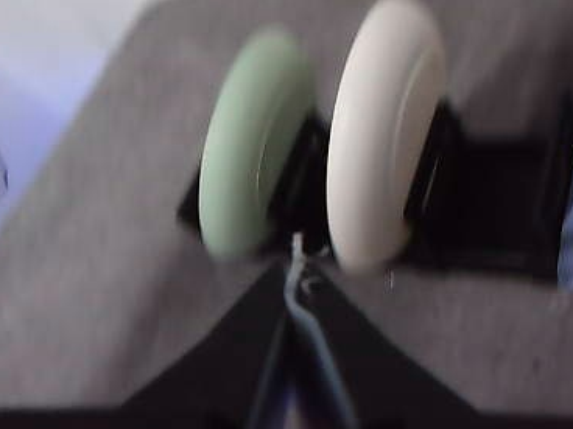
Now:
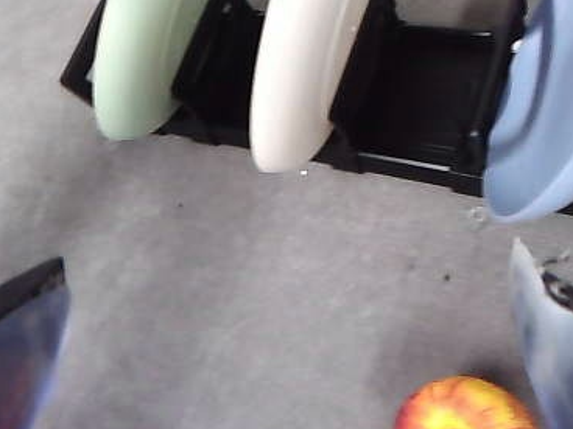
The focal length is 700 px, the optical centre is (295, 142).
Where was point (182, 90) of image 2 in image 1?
[278, 213]
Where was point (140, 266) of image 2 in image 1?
hidden
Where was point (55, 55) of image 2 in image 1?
[173, 200]
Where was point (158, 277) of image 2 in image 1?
hidden
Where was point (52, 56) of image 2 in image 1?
[171, 202]
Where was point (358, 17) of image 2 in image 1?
[425, 129]
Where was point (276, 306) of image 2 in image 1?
hidden
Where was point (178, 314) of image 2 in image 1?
hidden
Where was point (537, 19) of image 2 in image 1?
out of view
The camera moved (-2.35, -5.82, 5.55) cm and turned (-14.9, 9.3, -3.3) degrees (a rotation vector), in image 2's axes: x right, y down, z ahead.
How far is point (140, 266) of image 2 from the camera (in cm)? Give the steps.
In image 1: hidden, so can't triangulate
Depth by eye ≈ 53.4 cm
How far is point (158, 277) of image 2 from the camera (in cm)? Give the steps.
In image 1: hidden, so can't triangulate
Depth by eye ≈ 52.3 cm
